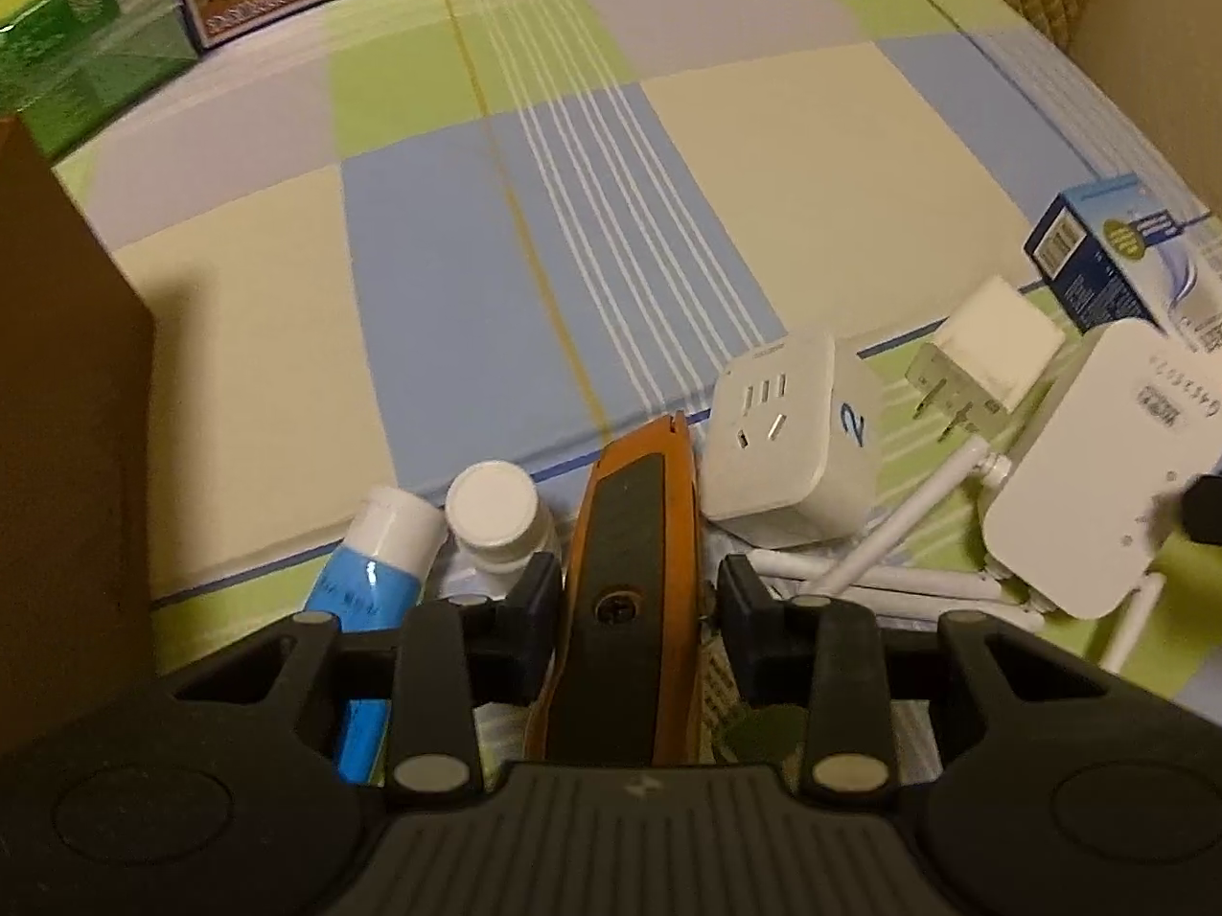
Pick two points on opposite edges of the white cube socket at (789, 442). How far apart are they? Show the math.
Actual span ~ 6.4 cm
Endpoints: (788, 546), (792, 334)
Span in pixels = sqrt((792 - 788)**2 + (546 - 334)**2) = 212 px
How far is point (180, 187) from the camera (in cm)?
28.4
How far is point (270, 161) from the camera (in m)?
0.29
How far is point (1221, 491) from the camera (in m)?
0.14
